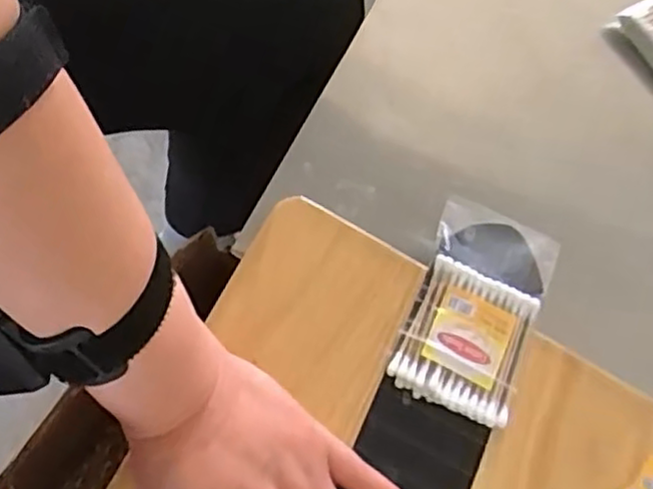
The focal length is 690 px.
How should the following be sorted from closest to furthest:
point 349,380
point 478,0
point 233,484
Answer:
point 233,484, point 349,380, point 478,0

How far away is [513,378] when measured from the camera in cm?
40.4

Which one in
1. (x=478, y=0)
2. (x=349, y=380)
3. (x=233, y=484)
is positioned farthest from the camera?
(x=478, y=0)

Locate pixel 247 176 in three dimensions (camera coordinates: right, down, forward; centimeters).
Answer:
(-6.1, -5.2, 51.6)

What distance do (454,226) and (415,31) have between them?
15.9 cm

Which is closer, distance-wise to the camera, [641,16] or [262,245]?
[262,245]

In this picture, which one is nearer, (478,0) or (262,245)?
(262,245)

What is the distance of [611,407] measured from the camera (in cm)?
41.4

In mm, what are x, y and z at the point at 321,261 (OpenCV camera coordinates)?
(-5, 8, 401)

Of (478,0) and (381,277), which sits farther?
(478,0)

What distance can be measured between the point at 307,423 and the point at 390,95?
0.23m

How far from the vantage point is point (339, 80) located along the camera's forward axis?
0.48m

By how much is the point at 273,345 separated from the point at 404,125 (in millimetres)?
183

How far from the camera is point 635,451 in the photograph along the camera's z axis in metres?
0.41

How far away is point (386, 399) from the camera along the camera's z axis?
397 millimetres

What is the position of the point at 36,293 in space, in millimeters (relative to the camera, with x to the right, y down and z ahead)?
(-108, 19, 246)

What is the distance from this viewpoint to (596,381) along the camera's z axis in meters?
0.42

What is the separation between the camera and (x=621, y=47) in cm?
53.0

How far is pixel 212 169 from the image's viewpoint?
1.695 ft

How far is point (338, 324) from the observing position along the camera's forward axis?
0.39m

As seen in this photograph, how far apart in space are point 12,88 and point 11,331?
0.477ft

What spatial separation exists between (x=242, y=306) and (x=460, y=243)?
13.0cm

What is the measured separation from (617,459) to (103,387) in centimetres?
27.1
